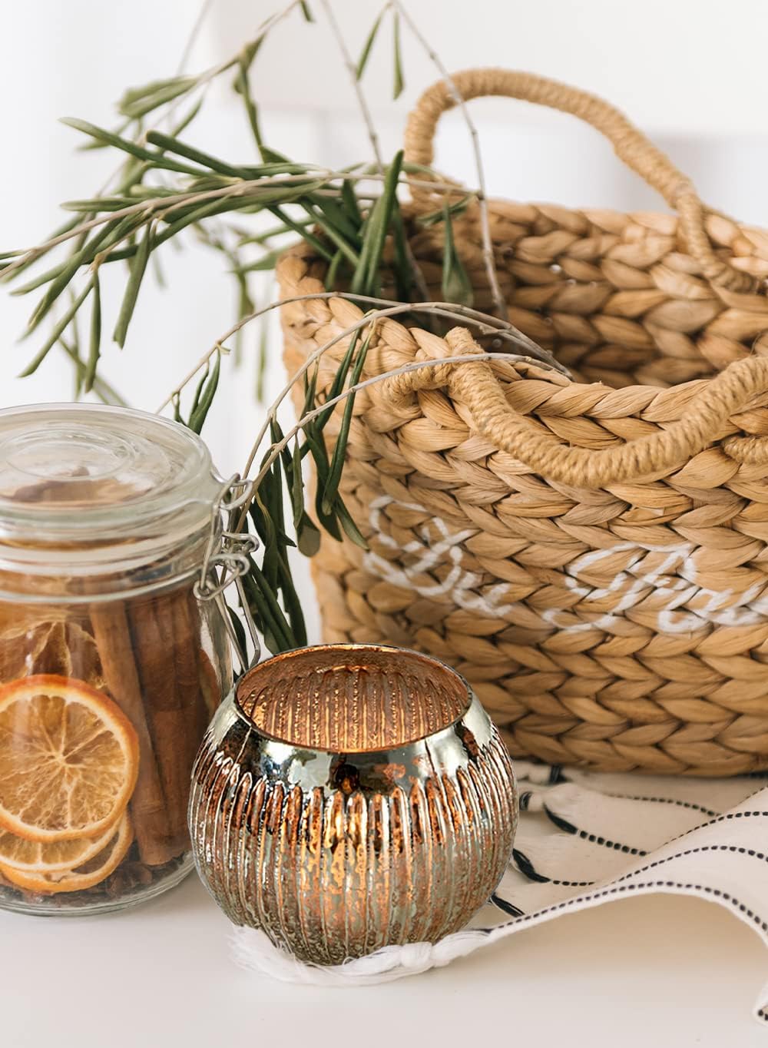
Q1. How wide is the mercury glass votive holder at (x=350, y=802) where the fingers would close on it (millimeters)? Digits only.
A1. 98

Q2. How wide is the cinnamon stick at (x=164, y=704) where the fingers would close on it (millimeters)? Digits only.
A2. 13

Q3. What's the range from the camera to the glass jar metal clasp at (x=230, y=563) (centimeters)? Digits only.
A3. 61.9

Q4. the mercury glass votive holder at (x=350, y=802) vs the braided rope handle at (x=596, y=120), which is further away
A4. braided rope handle

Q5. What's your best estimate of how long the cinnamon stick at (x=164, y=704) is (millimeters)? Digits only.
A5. 81

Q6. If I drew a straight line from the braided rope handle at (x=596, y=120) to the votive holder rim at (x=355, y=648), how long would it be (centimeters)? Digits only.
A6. 27.2

